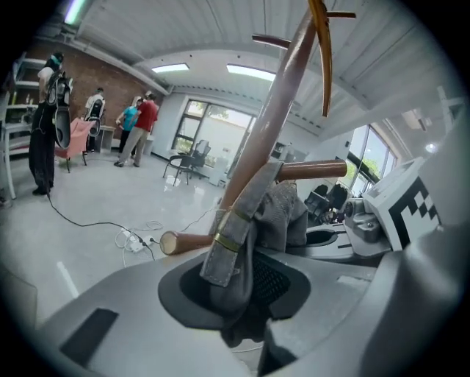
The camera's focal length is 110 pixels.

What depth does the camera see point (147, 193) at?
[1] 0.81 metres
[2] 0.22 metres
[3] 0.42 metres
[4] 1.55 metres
4
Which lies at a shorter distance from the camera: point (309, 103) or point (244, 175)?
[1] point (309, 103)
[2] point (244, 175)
2
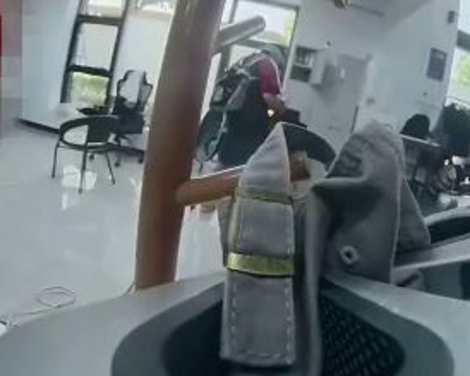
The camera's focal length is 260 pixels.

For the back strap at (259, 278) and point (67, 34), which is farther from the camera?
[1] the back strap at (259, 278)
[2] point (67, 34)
2
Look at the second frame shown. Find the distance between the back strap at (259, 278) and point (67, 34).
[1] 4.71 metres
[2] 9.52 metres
1
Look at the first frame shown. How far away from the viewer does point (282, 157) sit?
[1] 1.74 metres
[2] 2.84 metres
2
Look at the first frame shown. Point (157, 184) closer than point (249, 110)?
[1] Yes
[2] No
1
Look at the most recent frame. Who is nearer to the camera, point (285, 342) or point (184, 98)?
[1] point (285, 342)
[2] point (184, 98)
1
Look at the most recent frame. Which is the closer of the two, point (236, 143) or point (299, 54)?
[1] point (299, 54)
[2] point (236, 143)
2
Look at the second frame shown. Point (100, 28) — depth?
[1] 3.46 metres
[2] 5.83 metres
1
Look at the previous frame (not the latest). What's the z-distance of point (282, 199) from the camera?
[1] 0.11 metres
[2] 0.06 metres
1
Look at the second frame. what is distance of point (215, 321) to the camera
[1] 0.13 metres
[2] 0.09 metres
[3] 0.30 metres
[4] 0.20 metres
2
